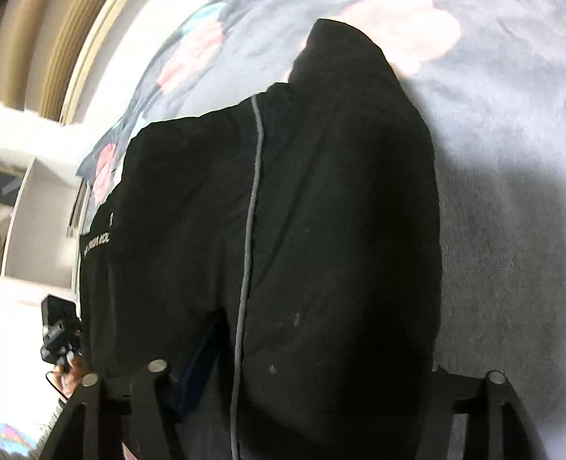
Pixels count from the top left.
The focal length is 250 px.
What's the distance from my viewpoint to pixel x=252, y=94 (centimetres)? 21.3
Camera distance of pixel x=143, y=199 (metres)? 0.156
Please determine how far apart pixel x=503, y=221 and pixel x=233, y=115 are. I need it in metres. 0.176
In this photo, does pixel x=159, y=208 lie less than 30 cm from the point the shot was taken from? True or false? True.
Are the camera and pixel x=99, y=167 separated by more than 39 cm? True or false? True.
